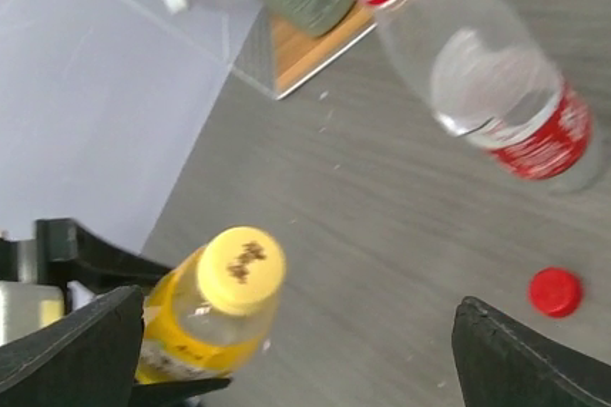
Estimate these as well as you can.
**Question:** Moving the bottle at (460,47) toward the small round red plastic cap at (554,292): is that a move to the left or to the right in this view?
**Answer:** right

**Question:** Starting from the bottle, which way in the image do you go to reach the small round red plastic cap at (554,292): up or down?
**Answer:** down

**Question:** Would the fingertips overshoot the bottle if the gripper advanced 30cm? (Y/N)
**Answer:** Y

**Question:** Would the fingertips move past the small round red plastic cap at (554,292) with the gripper advancing 18cm? (Y/N)
**Answer:** Y

